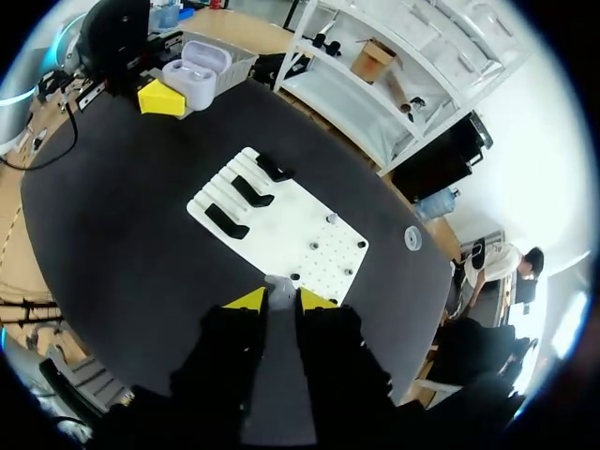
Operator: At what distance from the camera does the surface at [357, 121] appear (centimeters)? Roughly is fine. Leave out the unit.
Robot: 147
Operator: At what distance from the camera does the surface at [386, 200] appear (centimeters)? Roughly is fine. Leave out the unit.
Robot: 43
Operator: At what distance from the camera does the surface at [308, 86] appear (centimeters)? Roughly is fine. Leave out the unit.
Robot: 144
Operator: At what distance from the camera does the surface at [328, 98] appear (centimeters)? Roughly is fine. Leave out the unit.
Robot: 146
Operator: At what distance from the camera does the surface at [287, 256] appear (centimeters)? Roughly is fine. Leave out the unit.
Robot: 31
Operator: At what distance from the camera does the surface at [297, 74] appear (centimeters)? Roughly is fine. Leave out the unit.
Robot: 146
